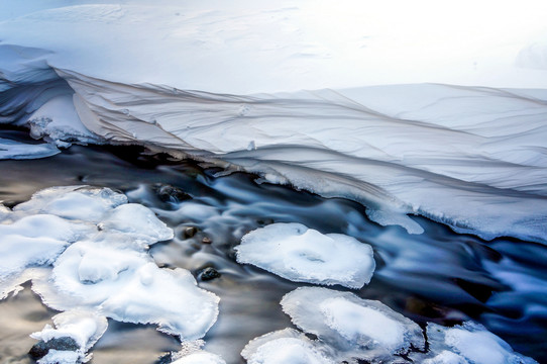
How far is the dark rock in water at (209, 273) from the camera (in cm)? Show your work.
Edges: (198, 277), (217, 271)
True size ≈ 11.2 cm
Size in the image = √((217 - 198)² + (277 - 271)²) = 20 px
Focal length ≈ 440 px
Depth = focal length × true size / size in the image = 440 × 11.2 / 20 = 246.4 cm
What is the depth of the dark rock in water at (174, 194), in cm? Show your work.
Edges: (154, 192), (191, 197)
True size ≈ 26.6 cm
Size in the image = √((191 - 154)² + (197 - 192)²) = 37 px
Depth = focal length × true size / size in the image = 440 × 26.6 / 37 = 316.3 cm
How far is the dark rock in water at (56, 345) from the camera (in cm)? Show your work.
Edges: (28, 353), (75, 341)
True size ≈ 20.4 cm
Size in the image = √((75 - 28)² + (353 - 341)²) = 49 px
Depth = focal length × true size / size in the image = 440 × 20.4 / 49 = 183.2 cm
